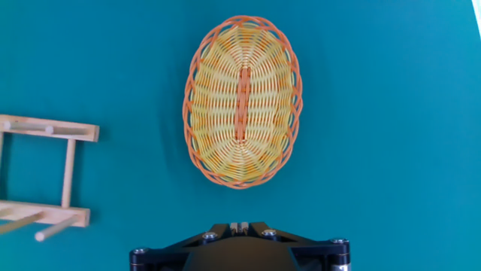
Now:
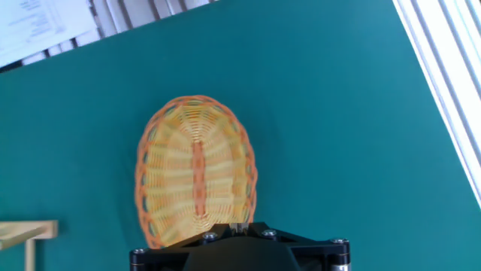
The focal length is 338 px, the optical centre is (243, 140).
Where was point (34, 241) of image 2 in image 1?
[75, 141]
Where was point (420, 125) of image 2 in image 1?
[468, 84]
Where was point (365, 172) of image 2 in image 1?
[407, 122]
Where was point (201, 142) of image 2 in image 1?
[248, 69]
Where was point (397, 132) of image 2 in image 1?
[444, 88]
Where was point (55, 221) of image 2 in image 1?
[97, 127]
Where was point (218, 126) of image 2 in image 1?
[269, 53]
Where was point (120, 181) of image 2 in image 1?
[165, 97]
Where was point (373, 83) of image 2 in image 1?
[428, 35]
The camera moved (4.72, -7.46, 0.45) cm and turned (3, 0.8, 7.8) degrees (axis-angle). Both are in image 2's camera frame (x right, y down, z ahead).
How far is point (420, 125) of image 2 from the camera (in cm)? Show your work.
In image 1: (468, 84)
Lens distortion: small
With the camera's turn undone = (468, 84) rotated by (-3, -0.8, -7.8) degrees = (451, 73)
Disparity in y = 73 − 125 = -52 px
Pixels from centre = 73 − 140 = -67 px
Depth = (focal length × move down − pixels from centre × move ahead) ÷ disparity = (338 × (-7.46) − (-67) × 0.45) ÷ (-52) = (-2521.48 − (-30.15)) ÷ (-52) = -2491.33 ÷ (-52) = 47.9 cm
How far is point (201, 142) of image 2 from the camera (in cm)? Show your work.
In image 1: (248, 69)
Lens distortion: small
With the camera's turn undone = (248, 69) rotated by (-3, -0.8, -7.8) degrees = (235, 88)
Disparity in y = 88 − 142 = -54 px
Pixels from centre = 88 − 140 = -52 px
Depth = (focal length × move down − pixels from centre × move ahead) ÷ disparity = (338 × (-7.46) − (-52) × 0.45) ÷ (-54) = (-2521.48 − (-23.4)) ÷ (-54) = -2498.08 ÷ (-54) = 46.3 cm
